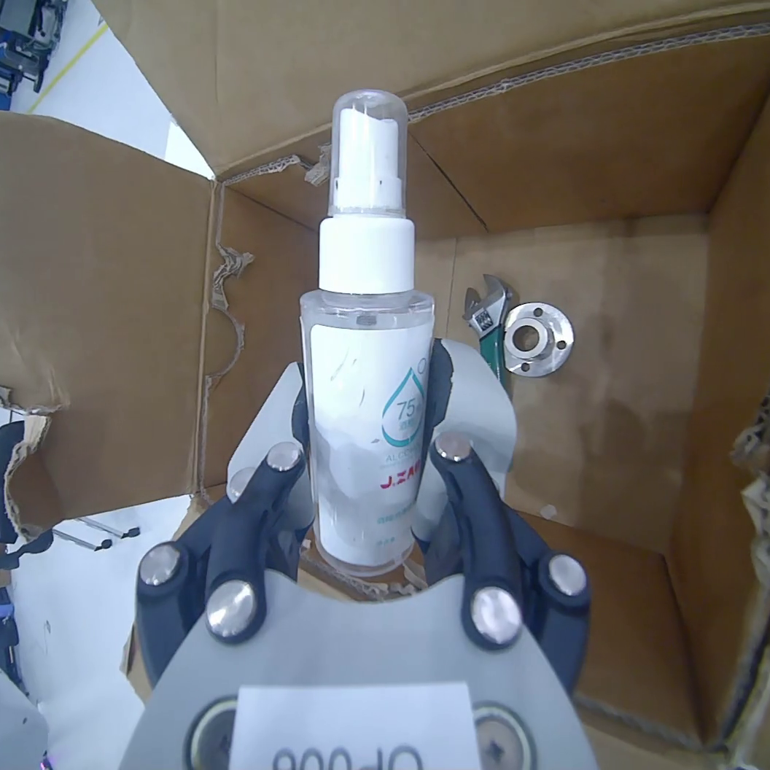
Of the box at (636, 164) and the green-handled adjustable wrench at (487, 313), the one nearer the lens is the box.
